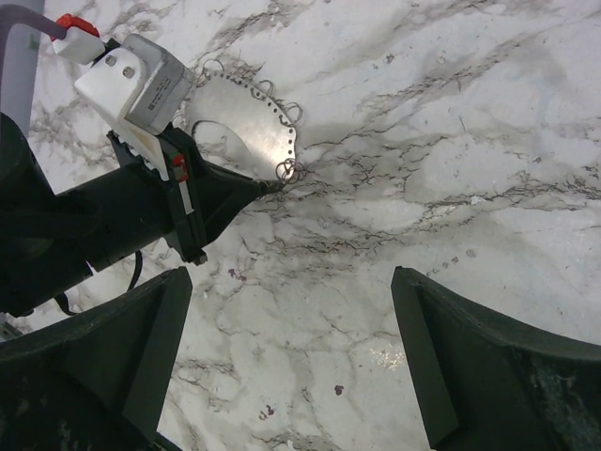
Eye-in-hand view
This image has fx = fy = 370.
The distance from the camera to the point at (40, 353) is seven centimetres.
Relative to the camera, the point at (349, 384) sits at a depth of thirty centimetres.
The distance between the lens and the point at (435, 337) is ten centimetres.
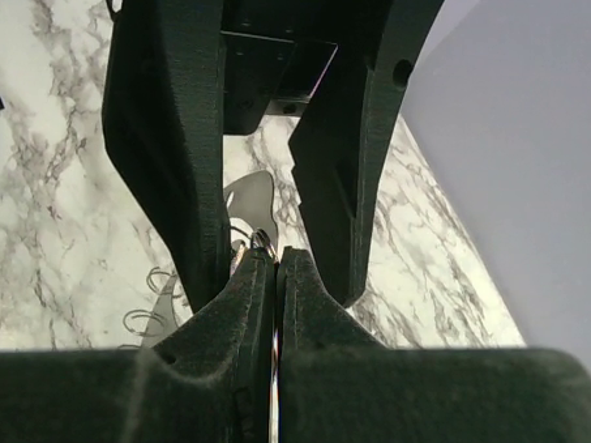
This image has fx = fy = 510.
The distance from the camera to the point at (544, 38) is seventy-seven centimetres.
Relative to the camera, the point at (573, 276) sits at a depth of seventy centimetres.
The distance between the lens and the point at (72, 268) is thirty-nine centimetres.
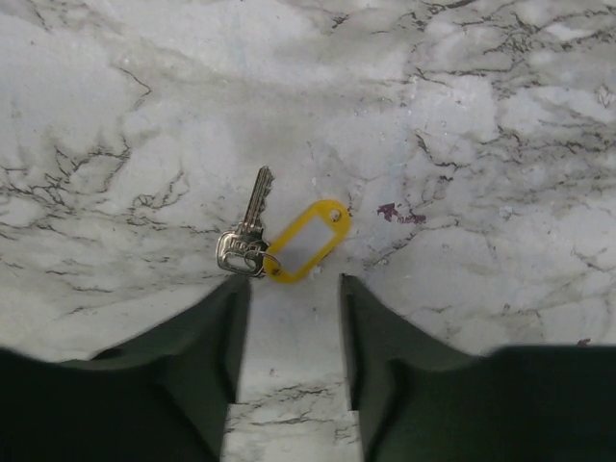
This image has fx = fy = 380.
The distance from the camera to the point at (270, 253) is eighteen centimetres.
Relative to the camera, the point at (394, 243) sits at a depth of nineteen centimetres.
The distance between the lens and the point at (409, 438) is five centimetres.
